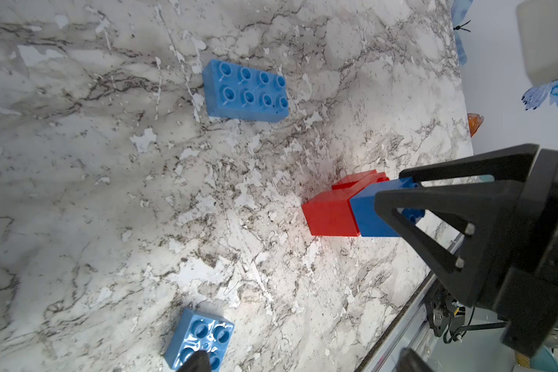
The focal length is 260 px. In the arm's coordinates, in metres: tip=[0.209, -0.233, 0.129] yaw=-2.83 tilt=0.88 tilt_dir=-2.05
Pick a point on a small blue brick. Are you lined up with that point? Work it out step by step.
Small blue brick: at (243, 93)
Going straight down, the gripper lands at: (191, 303)
Offset right in the picture ≈ 0.020 m
Offset up in the picture ≈ 0.140 m
Picture right, in the arm's axes = (cos(yaw), sin(yaw)) = (cos(-2.83), sin(-2.83)) = (-0.952, -0.307)
Picture up, in the arm's axes = (-sin(yaw), cos(yaw)) = (0.307, -0.952)
Move = offset right × picture right + offset up × picture up = 0.020 × (-0.952, -0.307) + 0.140 × (0.307, -0.952) = (0.024, -0.139) m
Target = tip + move = (0.209, -0.233) + (0.024, -0.139) = (0.233, -0.372) m
Length of the move = √(0.024² + (-0.139)²) = 0.141 m
Lined up (within 0.02 m)? 0.141 ≥ 0.02, so no
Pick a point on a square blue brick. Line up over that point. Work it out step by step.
Square blue brick: at (374, 229)
Going straight down, the gripper lands at: (191, 303)
Offset right in the picture ≈ 0.099 m
Offset up in the picture ≈ 0.049 m
Picture right, in the arm's axes = (cos(yaw), sin(yaw)) = (cos(-2.83), sin(-2.83)) = (-0.952, -0.307)
Picture up, in the arm's axes = (-sin(yaw), cos(yaw)) = (0.307, -0.952)
Move = offset right × picture right + offset up × picture up = 0.099 × (-0.952, -0.307) + 0.049 × (0.307, -0.952) = (-0.079, -0.077) m
Target = tip + move = (0.209, -0.233) + (-0.079, -0.077) = (0.130, -0.310) m
Length of the move = √((-0.079)² + (-0.077)²) = 0.110 m
Lined up already (within 0.02 m)? 0.110 ≥ 0.02, so no
